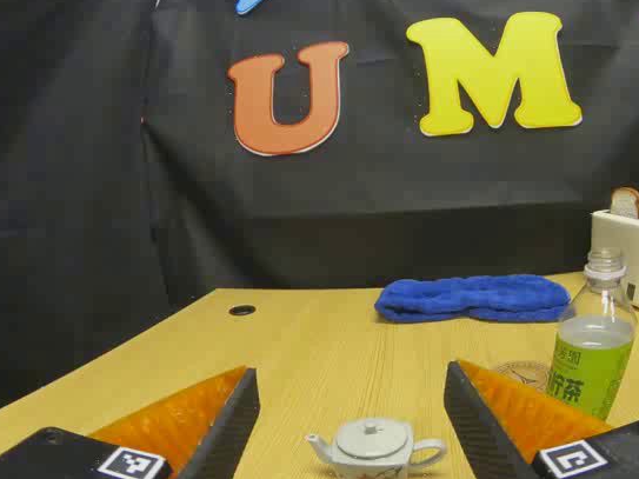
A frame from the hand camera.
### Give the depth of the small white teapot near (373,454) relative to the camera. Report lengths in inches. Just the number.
8.1

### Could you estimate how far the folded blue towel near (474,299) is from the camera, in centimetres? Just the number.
55.2

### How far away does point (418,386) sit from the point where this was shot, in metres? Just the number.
0.388

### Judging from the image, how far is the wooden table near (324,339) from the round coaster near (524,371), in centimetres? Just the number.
29.2

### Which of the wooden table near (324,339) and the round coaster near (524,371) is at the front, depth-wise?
round coaster

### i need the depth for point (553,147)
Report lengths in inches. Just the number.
23.5

